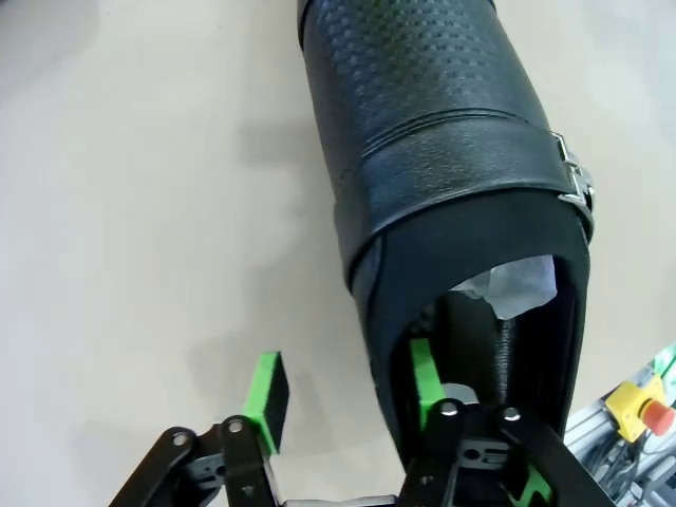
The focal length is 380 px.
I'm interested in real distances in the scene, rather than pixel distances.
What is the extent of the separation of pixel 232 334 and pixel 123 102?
12.7 centimetres

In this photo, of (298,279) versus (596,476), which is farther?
(596,476)

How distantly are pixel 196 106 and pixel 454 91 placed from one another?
0.385 ft

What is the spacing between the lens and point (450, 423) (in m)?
0.092

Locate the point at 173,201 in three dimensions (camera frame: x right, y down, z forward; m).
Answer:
(-0.078, -0.027, 0.167)

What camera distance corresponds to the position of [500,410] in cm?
9.6

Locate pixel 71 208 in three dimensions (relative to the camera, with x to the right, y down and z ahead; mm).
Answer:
(-137, -26, 161)

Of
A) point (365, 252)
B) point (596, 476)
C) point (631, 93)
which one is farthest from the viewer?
point (596, 476)

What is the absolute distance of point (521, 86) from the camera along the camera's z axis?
0.347ft

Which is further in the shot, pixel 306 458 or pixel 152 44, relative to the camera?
pixel 306 458

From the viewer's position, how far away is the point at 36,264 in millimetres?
164

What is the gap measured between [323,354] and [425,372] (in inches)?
3.36

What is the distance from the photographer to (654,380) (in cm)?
34.1

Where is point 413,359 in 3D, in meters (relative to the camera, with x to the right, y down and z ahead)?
(0.024, 0.033, 0.122)

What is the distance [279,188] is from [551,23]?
0.180 m

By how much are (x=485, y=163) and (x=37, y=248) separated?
214mm

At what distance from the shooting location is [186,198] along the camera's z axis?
0.167 meters

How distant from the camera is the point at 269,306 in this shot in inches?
7.20

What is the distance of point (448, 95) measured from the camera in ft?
0.326

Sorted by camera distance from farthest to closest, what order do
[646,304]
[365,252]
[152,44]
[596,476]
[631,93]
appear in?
[596,476], [646,304], [631,93], [152,44], [365,252]

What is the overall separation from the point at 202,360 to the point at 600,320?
243 mm

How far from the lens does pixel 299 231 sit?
17.7cm

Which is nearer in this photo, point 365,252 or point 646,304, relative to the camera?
point 365,252
